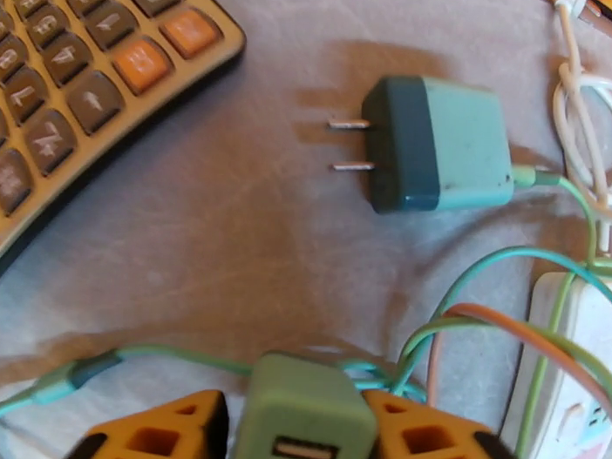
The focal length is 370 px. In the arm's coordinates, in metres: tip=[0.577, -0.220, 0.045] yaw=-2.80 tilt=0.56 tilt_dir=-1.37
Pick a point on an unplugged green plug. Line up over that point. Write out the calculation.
Unplugged green plug: at (308, 396)
Going straight down, the gripper lands at: (294, 398)
Gap right in the image ≈ -0.001 m
Gap up in the image ≈ 0.012 m
Image right, in the arm's axes = (cos(yaw), sin(yaw)) = (cos(-2.80), sin(-2.80)) = (-0.942, -0.335)
Image up, in the arm's axes = (-sin(yaw), cos(yaw)) = (0.335, -0.942)
Move = gap right × image right + gap up × image up = -0.001 × (-0.942, -0.335) + 0.012 × (0.335, -0.942) = (0.005, -0.011) m
Goal = tip + move = (0.577, -0.220) + (0.005, -0.011) = (0.582, -0.231) m
Length of the move = √(0.005² + (-0.011)²) = 0.012 m
Lined up before the move (within 0.02 m)? 0.012 < 0.02, so yes
